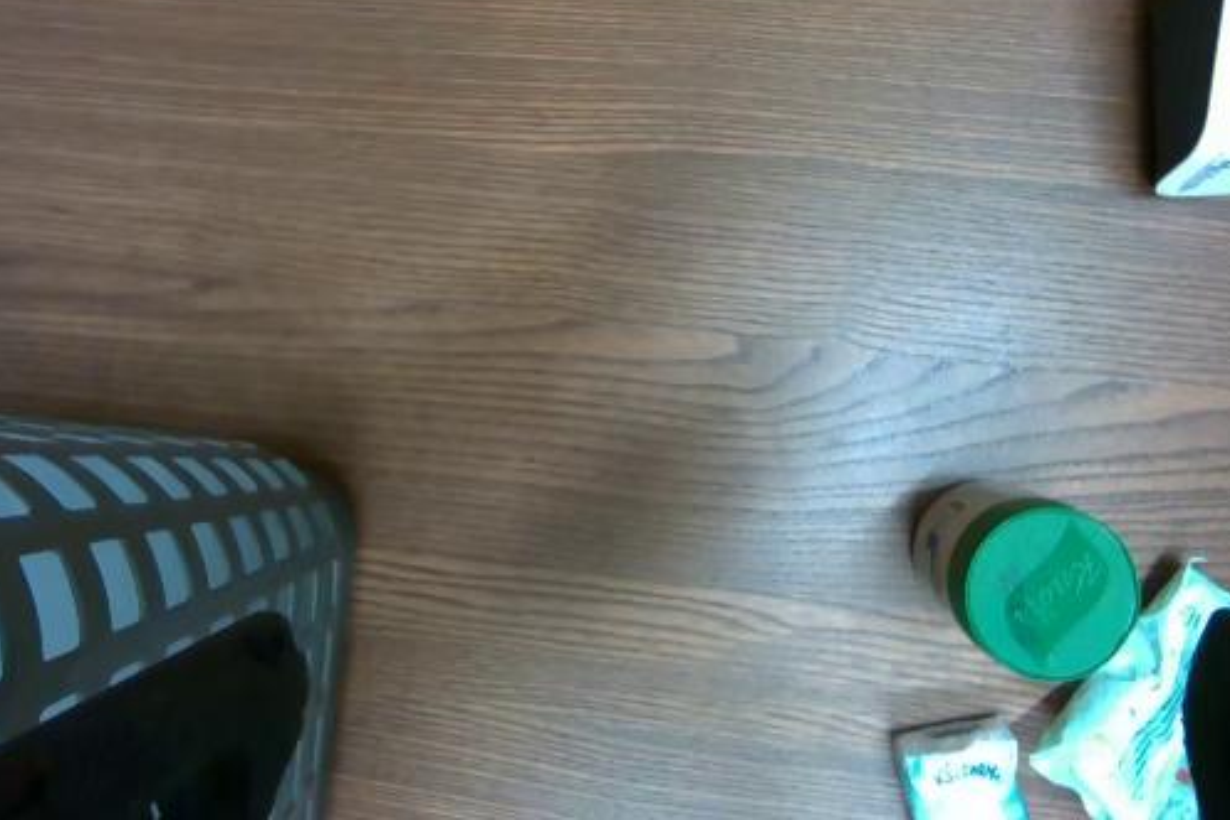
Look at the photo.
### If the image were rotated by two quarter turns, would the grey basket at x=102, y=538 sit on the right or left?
right

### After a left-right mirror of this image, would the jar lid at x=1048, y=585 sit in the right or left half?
left

